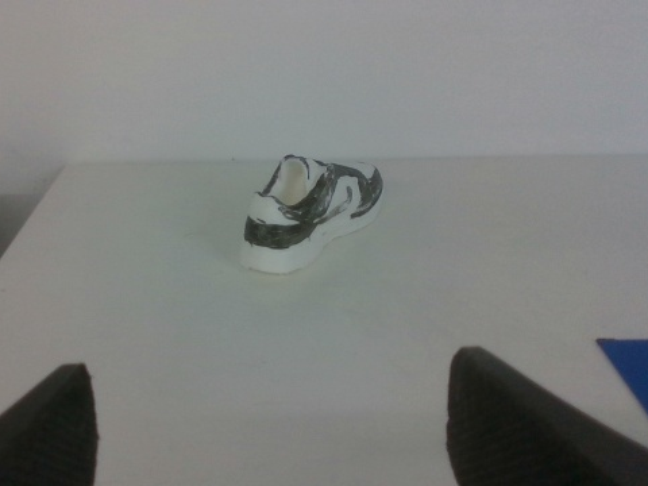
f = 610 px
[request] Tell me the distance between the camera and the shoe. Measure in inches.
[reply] The depth of the shoe is 17.3 inches.
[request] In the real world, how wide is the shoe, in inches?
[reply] The width of the shoe is 3.1 inches.
